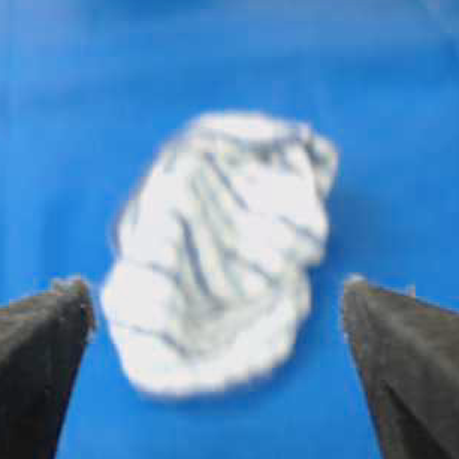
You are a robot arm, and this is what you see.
Q1. Where in the image do you see the towel, and how far from the camera (in millimeters)?
A1. (x=217, y=250), 442 mm

